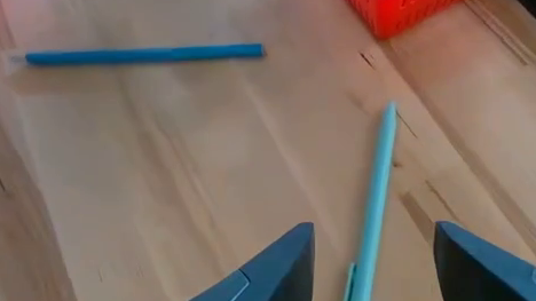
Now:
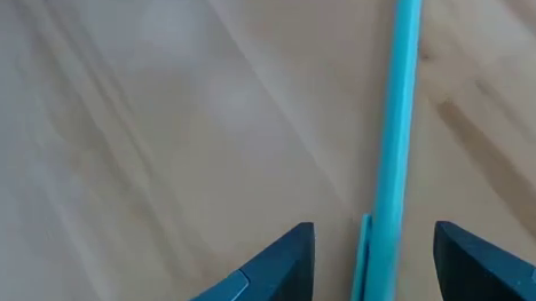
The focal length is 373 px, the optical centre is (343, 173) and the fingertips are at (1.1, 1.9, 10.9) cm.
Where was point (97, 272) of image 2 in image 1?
[173, 294]
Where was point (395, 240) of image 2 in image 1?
[369, 283]
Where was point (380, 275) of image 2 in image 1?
[360, 295]
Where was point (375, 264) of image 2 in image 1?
[357, 289]
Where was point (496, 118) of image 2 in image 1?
[438, 207]
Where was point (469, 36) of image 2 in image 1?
[422, 154]
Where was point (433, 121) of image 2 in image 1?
[397, 206]
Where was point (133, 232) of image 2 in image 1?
[200, 268]
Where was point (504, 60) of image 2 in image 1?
[444, 170]
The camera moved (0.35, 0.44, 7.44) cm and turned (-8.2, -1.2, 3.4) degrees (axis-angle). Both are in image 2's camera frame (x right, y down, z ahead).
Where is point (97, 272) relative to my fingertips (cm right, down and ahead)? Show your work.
In image 1: (173, 294)
Lens distortion: small
Without the rotation = (173, 294) rotated by (8.2, 1.2, -3.4) degrees = (194, 246)
Parallax in x = 194 - 97 = 97 px
Pixels from centre = 194 - 343 = -149 px
Depth = (focal length × move right - pixels from centre × move ahead) / parallax = (373 × 0.35 - (-149) × 7.44) / 97 = (130.55 - (-1108.56)) / 97 = 1239.11 / 97 = 12.8 cm
Right of the camera = (x - centre x) × depth / focal length = (97 - 343) × 12.8 / 373 = -8.4 cm
Down from the camera = (y - centre y) × depth / focal length = (272 - 173) × 12.8 / 373 = 3.4 cm
Offset = (right, down, depth) - fingertips = (-8.4, 3.4, 12.8) - (1.1, 1.9, 10.9) = (-9.5, 1.5, 1.9) cm
Would closing now pinch that exact spot? no
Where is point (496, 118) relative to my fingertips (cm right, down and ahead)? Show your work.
In image 1: (438, 207)
Lens distortion: small
Without the rotation = (438, 207) rotated by (8.2, 1.2, -3.4) degrees = (446, 148)
Parallax in x = 446 - 496 = -50 px
Pixels from centre = 446 - 343 = 103 px
Depth = (focal length × move right - pixels from centre × move ahead) / parallax = (373 × 0.35 - 103 × 7.44) / (-50) = (130.55 - 766.32) / (-50) = -635.77 / (-50) = 12.7 cm
Right of the camera = (x - centre x) × depth / focal length = (496 - 343) × 12.7 / 373 = 5.2 cm
Down from the camera = (y - centre y) × depth / focal length = (118 - 173) × 12.7 / 373 = -1.9 cm
Offset = (right, down, depth) - fingertips = (5.2, -1.9, 12.7) - (1.1, 1.9, 10.9) = (4.1, -3.8, 1.8) cm
Would closing now pinch that exact spot? no
